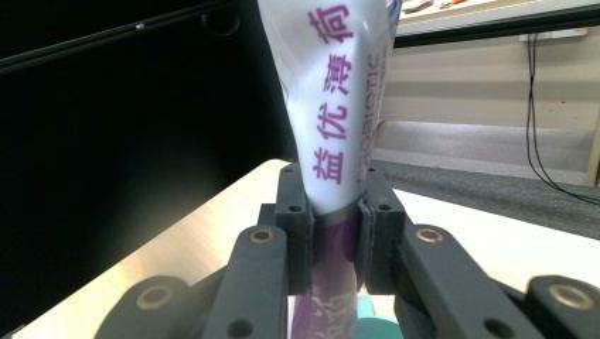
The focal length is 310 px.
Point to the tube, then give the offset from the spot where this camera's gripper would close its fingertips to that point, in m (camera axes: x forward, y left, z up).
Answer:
(340, 120), offset (-0.042, 0.000, 0.018)

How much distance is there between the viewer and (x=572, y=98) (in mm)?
1127

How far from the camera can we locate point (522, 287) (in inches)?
11.70

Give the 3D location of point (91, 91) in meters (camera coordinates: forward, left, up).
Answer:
(1.000, 0.682, 0.256)

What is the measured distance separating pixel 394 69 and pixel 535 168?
2.584ft

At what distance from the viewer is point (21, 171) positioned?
95.4 centimetres

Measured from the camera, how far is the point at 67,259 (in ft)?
3.562

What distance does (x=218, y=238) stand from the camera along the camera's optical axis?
512 mm

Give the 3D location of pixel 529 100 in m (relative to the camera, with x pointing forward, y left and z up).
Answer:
(1.220, -0.922, 0.273)

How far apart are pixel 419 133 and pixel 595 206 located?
39.09 inches

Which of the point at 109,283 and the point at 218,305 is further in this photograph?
the point at 109,283

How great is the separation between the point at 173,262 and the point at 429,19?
3.490ft

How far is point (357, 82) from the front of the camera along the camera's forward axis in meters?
0.065

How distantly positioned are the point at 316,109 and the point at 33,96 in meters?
1.201

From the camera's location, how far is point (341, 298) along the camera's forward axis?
9.2 centimetres

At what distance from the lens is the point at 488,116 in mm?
1351

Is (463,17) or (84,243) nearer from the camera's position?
(463,17)

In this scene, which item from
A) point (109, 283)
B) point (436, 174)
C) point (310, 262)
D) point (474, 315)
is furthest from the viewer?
point (436, 174)
